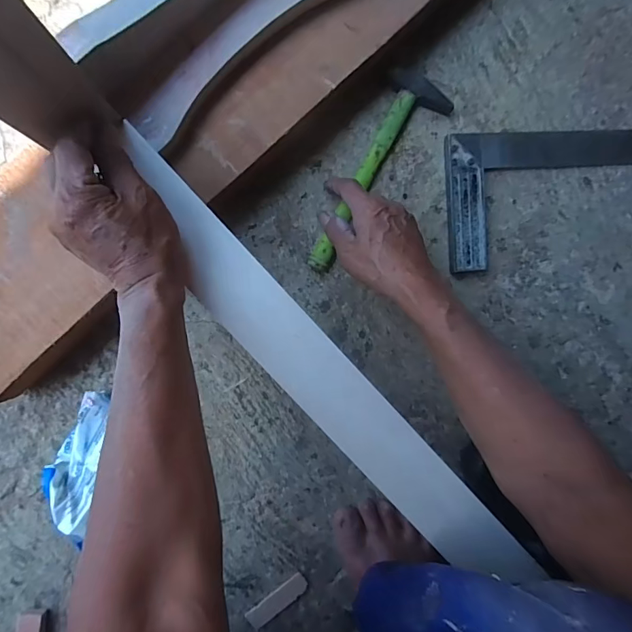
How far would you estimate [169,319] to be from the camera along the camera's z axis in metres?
0.302

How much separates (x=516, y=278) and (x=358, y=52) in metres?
0.306

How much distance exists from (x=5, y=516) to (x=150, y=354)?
346mm

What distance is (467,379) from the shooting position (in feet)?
1.204

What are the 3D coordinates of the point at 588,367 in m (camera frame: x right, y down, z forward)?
(0.330, 0.062, 0.520)

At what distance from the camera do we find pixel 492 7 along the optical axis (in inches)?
19.05

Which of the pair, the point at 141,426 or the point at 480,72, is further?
the point at 480,72

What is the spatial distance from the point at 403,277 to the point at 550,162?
0.862 feet

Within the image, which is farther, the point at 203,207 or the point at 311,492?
the point at 311,492

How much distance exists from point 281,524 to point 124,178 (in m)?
0.405

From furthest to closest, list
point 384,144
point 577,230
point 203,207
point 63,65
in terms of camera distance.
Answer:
point 577,230
point 384,144
point 203,207
point 63,65

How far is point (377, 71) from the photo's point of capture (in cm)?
47.0

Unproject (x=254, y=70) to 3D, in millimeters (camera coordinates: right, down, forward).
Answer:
(-60, -234, 395)

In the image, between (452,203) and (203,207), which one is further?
(452,203)

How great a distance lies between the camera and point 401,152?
1.581 ft

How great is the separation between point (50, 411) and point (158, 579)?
0.302m

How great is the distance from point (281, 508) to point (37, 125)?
0.438 m

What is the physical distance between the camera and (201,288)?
356 millimetres

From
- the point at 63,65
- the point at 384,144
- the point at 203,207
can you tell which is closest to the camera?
the point at 63,65

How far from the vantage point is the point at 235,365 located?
0.473m

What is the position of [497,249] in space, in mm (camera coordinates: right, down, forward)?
(213, -78, 500)

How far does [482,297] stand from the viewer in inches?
19.77

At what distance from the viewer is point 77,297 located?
38.6 centimetres
